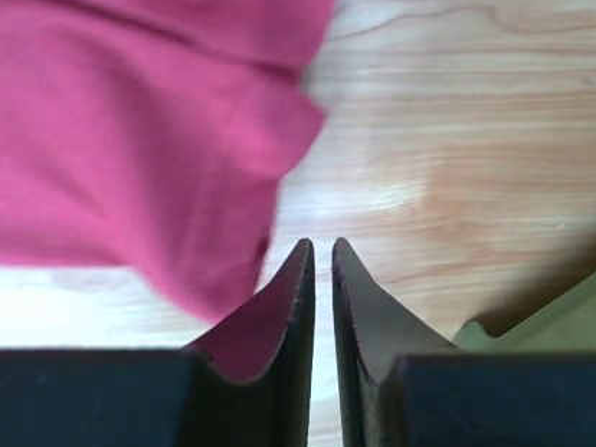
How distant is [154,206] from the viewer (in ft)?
0.539

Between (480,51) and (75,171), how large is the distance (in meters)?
0.118

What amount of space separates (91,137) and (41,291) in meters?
0.077

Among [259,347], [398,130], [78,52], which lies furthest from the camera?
[398,130]

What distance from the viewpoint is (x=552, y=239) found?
0.212 m

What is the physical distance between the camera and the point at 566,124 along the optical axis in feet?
0.564

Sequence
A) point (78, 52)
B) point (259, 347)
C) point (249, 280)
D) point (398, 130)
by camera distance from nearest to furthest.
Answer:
point (259, 347), point (78, 52), point (398, 130), point (249, 280)

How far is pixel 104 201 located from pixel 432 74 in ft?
0.332

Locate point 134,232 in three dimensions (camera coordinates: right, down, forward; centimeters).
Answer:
(-4.9, 0.2, 17.0)

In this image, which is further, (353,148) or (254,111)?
(353,148)

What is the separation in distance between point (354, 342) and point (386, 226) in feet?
0.382

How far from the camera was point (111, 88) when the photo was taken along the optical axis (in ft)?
0.464

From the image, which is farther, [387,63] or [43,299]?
[43,299]

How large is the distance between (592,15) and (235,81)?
3.92 inches

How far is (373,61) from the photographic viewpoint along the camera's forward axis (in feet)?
0.487

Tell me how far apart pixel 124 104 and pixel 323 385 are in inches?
6.91

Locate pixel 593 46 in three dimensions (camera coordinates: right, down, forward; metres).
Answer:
(0.085, -0.051, 0.152)

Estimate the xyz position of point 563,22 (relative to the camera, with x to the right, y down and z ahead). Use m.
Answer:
(0.073, -0.055, 0.145)

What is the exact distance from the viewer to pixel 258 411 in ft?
0.167

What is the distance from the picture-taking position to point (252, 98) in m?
0.146

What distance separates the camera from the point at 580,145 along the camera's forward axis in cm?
17.9

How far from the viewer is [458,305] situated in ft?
0.778

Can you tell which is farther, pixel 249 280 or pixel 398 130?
pixel 249 280
